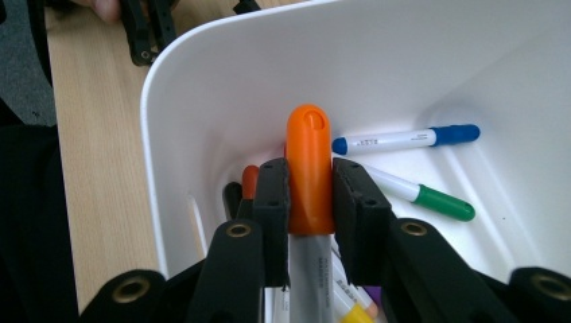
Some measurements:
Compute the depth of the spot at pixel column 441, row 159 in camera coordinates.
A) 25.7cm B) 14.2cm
A

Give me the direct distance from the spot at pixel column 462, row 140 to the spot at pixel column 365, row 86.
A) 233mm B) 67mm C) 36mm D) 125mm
D

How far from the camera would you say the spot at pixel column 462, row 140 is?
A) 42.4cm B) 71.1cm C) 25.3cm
C

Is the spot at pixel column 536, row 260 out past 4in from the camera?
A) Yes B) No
A

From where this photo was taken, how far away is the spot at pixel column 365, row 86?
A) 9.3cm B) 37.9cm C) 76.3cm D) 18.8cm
D

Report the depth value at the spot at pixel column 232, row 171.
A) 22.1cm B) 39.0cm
A

